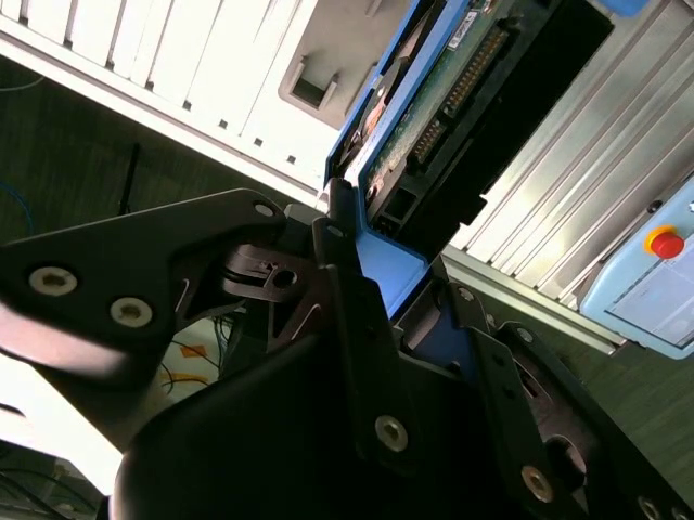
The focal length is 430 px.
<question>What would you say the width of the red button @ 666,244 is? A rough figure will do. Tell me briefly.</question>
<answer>Maybe 28 millimeters.</answer>
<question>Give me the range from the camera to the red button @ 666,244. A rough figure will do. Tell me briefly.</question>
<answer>Estimated at 464 millimeters.</answer>
